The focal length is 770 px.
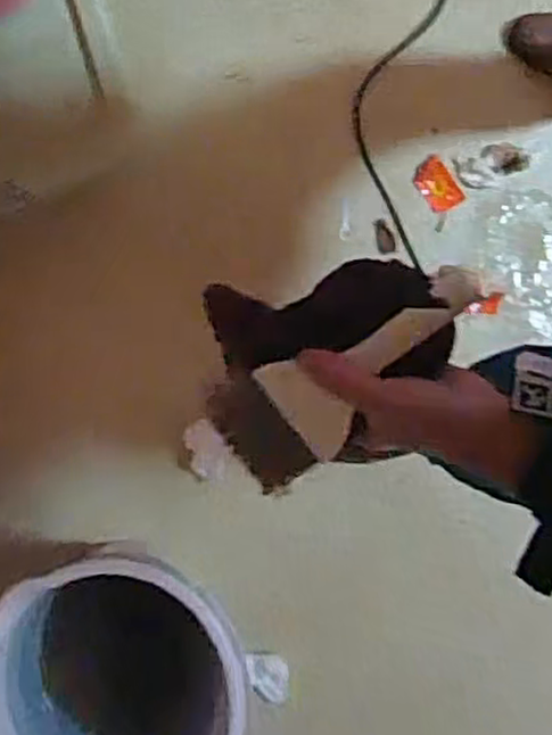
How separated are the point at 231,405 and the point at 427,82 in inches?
31.94

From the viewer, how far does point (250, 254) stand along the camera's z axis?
1103 mm

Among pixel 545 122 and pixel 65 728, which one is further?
pixel 545 122

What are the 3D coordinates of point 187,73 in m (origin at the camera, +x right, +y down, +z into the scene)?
(-0.132, -0.448, 1.105)

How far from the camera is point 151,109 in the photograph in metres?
1.093

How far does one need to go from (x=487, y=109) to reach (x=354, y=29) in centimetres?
23.8

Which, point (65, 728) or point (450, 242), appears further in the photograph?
point (450, 242)

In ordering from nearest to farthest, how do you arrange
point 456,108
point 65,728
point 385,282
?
point 385,282 → point 65,728 → point 456,108

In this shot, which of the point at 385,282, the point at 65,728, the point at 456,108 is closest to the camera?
the point at 385,282

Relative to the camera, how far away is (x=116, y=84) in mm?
795

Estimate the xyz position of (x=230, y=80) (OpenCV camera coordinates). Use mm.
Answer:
(-66, -441, 1120)

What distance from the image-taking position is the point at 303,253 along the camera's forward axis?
1115mm

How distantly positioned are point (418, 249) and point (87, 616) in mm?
684

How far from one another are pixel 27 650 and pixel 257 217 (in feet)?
2.075

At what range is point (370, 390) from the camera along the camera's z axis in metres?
0.529

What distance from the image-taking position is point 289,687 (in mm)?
1161

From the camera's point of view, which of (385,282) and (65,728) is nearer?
(385,282)

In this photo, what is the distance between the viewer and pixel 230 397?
539mm

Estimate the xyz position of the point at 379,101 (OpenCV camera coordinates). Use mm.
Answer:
(163, -409, 1145)

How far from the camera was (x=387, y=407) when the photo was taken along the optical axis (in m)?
0.535

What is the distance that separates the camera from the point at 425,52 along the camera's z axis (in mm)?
1151

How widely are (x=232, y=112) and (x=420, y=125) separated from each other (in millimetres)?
286

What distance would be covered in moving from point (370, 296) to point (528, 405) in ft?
0.380
